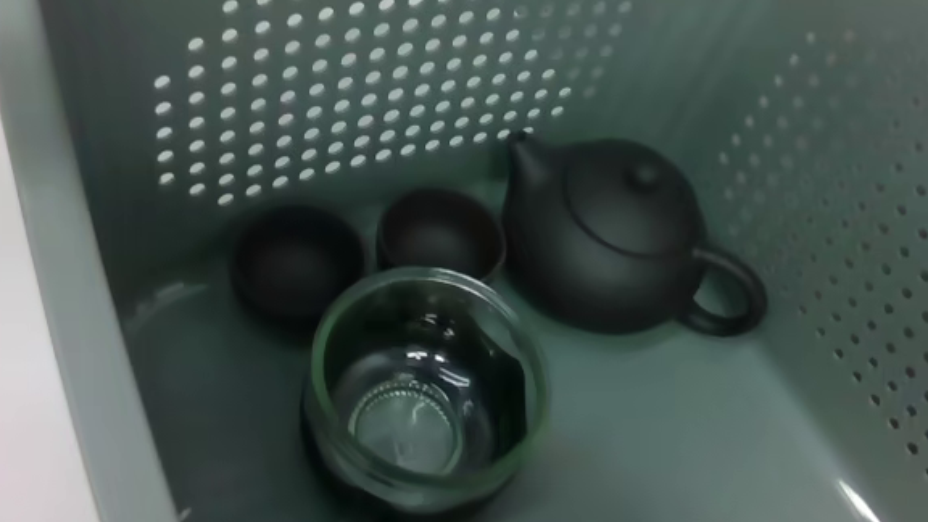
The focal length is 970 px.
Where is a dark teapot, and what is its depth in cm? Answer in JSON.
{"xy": [609, 250], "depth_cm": 34.7}
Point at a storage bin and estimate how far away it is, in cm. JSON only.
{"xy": [749, 13], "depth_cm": 33.9}
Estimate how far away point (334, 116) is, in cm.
33.2
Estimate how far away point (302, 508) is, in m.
0.311
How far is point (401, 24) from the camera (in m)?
0.316
